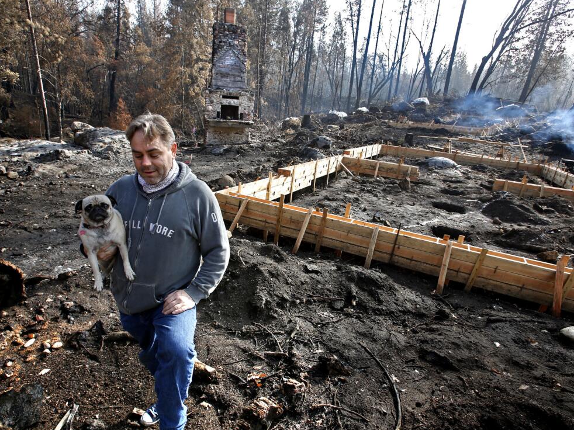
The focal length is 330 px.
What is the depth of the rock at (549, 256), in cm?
523.0
